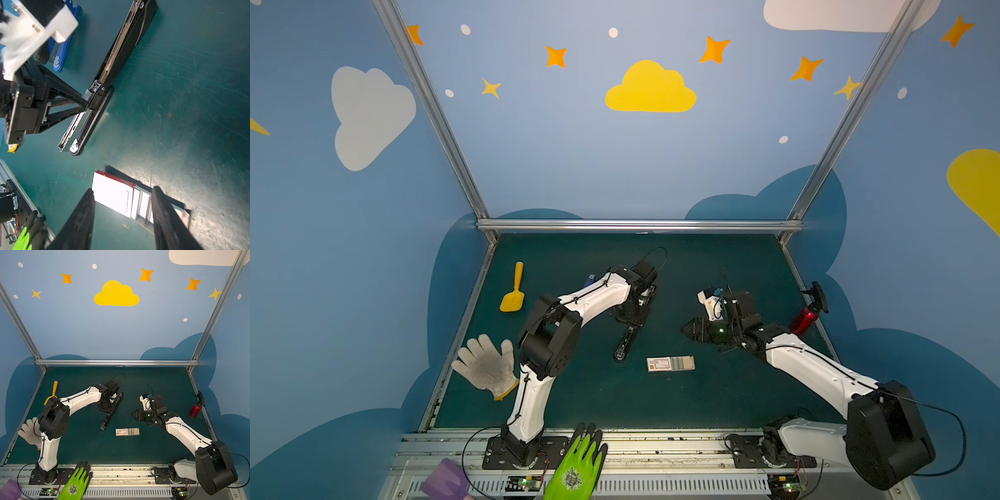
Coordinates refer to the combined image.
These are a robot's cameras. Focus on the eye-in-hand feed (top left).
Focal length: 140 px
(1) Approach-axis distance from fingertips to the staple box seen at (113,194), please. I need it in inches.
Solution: Estimated 2.8 inches.
